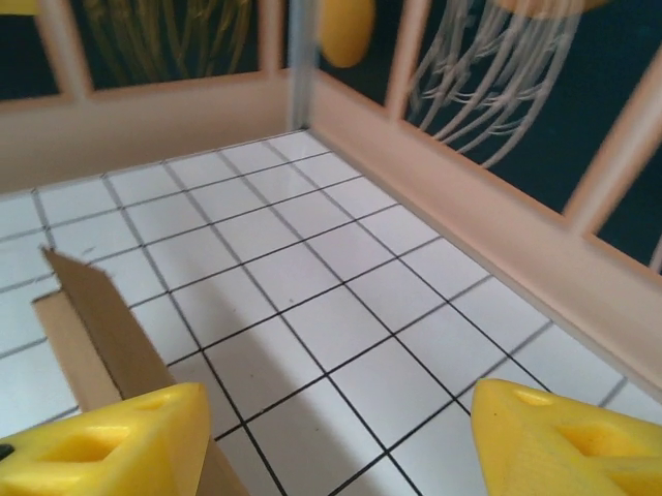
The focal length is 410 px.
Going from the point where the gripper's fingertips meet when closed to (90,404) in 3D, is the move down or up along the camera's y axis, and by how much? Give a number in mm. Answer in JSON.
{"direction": "down", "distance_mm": 59}

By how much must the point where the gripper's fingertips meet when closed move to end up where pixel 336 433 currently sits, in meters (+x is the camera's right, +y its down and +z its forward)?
(0.004, 0.143, 0.305)

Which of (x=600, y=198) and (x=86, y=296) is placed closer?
(x=86, y=296)

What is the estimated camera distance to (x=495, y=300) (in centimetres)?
55.4

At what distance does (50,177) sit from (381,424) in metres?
0.66

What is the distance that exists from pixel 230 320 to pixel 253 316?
0.03 m

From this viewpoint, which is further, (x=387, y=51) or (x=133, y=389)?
(x=387, y=51)

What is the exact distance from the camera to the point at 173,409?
0.251 feet

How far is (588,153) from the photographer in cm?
47.4

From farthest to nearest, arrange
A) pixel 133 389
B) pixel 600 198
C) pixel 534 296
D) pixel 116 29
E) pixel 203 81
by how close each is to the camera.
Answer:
pixel 203 81 > pixel 116 29 > pixel 534 296 > pixel 600 198 > pixel 133 389

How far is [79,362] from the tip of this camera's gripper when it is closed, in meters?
0.23

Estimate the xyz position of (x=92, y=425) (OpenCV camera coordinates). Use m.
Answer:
(-0.042, 0.030, 0.071)

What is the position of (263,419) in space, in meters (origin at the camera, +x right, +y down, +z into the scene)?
(-0.066, 0.164, 0.401)

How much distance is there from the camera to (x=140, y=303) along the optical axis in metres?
0.49

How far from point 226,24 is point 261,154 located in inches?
9.17

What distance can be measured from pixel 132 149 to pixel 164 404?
767 mm

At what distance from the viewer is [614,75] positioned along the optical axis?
1.406 feet

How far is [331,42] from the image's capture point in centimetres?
77.6

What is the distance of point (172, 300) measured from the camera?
1.635 feet

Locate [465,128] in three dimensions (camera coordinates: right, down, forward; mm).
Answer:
(198, -182, 597)

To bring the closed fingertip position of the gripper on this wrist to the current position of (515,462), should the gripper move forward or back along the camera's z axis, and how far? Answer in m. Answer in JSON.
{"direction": "back", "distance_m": 0.021}

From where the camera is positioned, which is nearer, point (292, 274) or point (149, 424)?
point (149, 424)

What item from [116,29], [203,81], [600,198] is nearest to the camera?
[600,198]

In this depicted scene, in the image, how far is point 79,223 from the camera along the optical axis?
1.914ft

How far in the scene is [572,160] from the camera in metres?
0.49

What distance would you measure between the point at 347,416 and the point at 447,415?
0.11 metres
